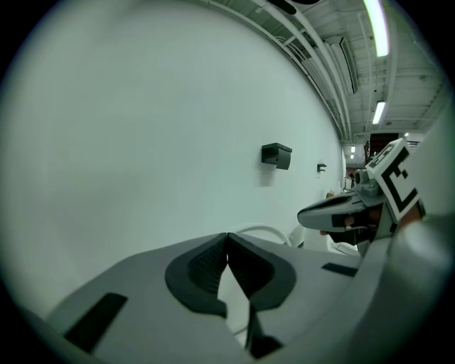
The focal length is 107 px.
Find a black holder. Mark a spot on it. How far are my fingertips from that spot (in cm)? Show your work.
Where the fingertips would meet: pixel (233, 229), depth ≈ 11.0 cm
Black holder: pixel (276, 153), depth ≈ 51.6 cm
Forward = object depth - fingertip depth = 51.6 - 11.0 = 40.6 cm
Right of the fingertips ≈ 25.4 cm
Down from the fingertips ≈ -19.1 cm
Distance = √(forward² + right² + down²) = √(40.6² + 25.4² + (-19.1)²) = 51.6 cm
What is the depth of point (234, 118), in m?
0.476
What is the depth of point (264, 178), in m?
0.606
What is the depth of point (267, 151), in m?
0.553
